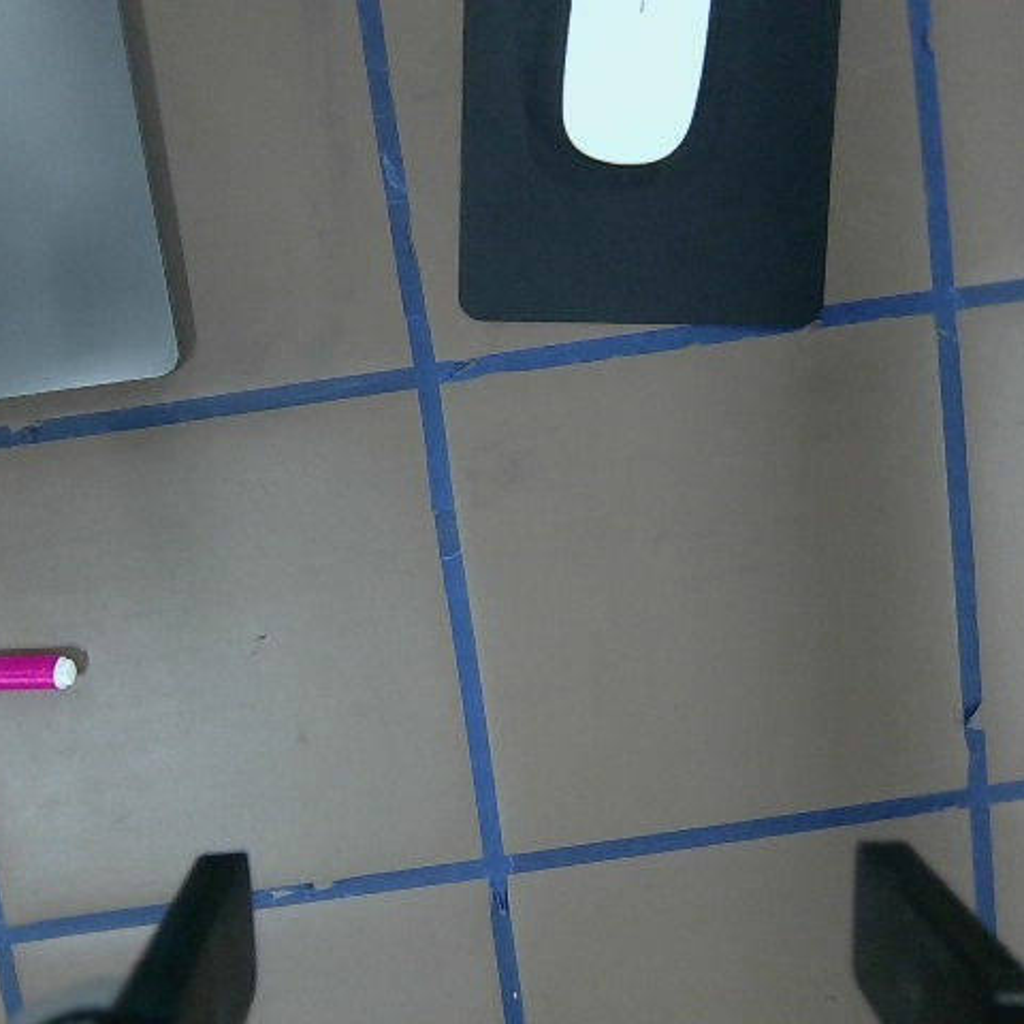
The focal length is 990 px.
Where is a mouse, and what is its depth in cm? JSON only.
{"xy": [636, 84], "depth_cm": 42.3}
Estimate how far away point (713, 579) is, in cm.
46.6
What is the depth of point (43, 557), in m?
0.458
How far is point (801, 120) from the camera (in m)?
0.437
